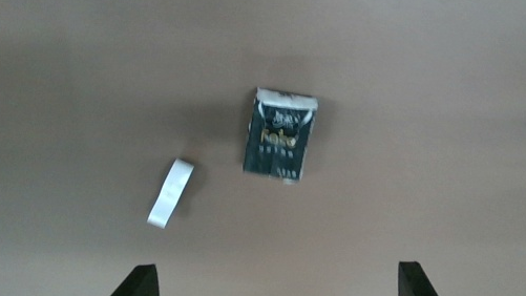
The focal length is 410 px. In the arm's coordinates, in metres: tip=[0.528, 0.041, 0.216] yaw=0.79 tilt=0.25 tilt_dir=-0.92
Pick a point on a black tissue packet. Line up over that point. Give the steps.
Black tissue packet: pixel (283, 115)
Going straight down, the gripper lands at: (297, 114)
Error right in the image ≈ -0.011 m
Error up in the image ≈ -0.001 m
Image right, in the arm's axes = (cos(yaw), sin(yaw)) = (cos(0.79), sin(0.79)) = (0.704, 0.710)
Image up, in the arm's axes = (-sin(yaw), cos(yaw)) = (-0.710, 0.704)
Move = error right × image right + error up × image up = -0.011 × (0.704, 0.710) + (-0.001) × (-0.710, 0.704) = (-0.007, -0.009) m
Target = tip + move = (0.528, 0.041) + (-0.007, -0.009) = (0.521, 0.032) m
Distance to move = √((-0.007)² + (-0.009)²) = 0.011 m
Lined up already (within 0.02 m)? 0.011 < 0.02, so yes
